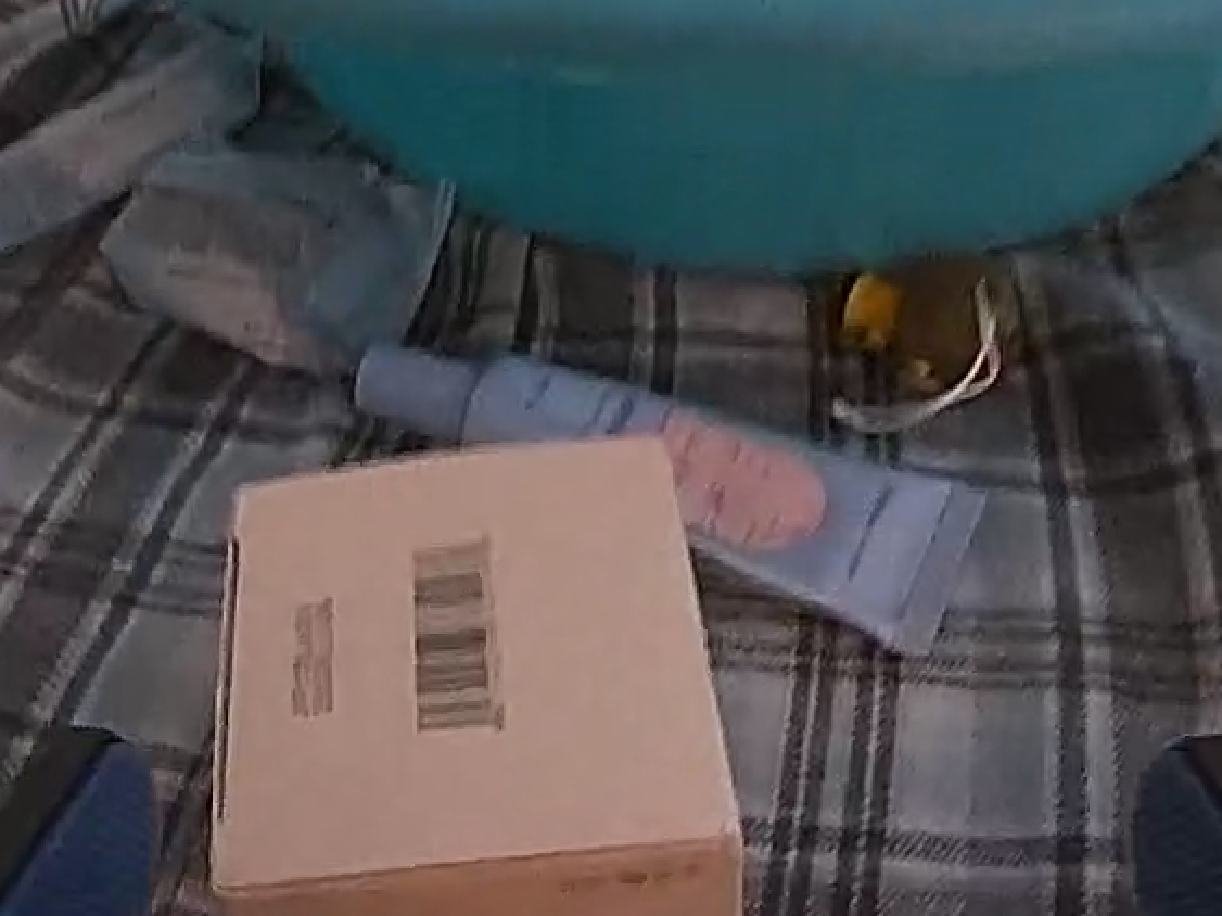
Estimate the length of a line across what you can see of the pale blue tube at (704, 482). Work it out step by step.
Physical size ~ 11.7 cm
Endpoints: (365, 356), (959, 578)
Size in pixels = sqrt((959 - 365)**2 + (578 - 356)**2) = 634 px
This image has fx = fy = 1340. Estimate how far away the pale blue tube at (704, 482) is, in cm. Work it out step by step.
Distance from the camera = focal length * physical size / size in pixels = 1340 * 11.7 / 634 = 24.7 cm
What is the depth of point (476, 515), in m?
0.171
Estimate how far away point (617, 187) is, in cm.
22.8
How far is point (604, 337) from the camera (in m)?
0.272
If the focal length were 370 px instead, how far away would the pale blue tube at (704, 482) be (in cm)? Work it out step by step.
Distance from the camera = focal length * physical size / size in pixels = 370 * 11.7 / 634 = 6.8 cm
